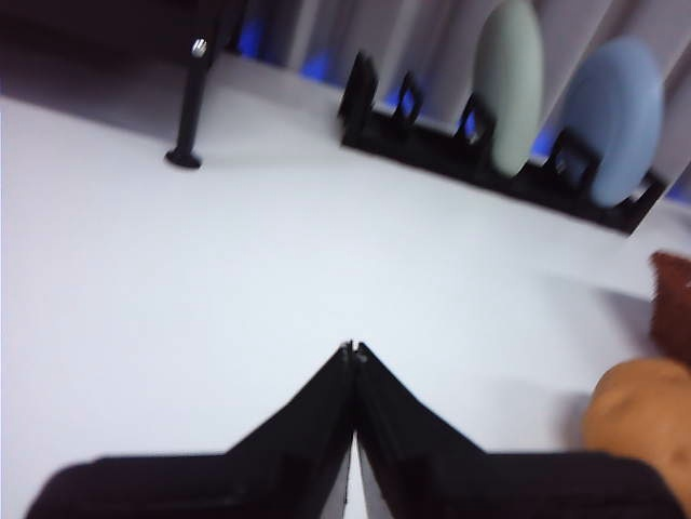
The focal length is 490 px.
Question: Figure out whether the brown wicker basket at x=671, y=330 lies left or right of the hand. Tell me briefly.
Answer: Right, judging by the image.

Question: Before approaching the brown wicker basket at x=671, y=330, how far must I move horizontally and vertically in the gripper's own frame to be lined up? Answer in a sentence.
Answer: Move 10.6 in right and 5.1 in down.

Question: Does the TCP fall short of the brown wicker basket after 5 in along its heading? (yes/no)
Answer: Yes

